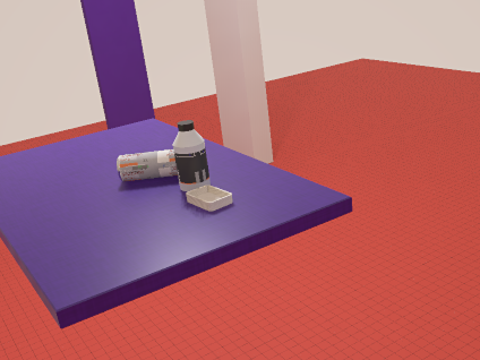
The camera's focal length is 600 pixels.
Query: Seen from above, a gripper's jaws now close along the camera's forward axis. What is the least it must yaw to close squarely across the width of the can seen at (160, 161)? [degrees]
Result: 2°
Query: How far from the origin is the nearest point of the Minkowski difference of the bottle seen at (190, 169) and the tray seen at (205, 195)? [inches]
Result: 0.9in
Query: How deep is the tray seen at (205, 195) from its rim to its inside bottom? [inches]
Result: 0.5in
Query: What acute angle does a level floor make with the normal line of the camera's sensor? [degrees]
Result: 21°
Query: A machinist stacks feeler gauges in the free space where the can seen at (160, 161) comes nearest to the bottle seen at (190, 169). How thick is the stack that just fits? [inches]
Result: 1.0in
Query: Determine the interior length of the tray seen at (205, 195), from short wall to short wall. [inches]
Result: 2.8in
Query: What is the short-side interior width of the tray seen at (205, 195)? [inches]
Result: 1.8in
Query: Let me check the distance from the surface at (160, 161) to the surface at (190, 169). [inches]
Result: 4.2in
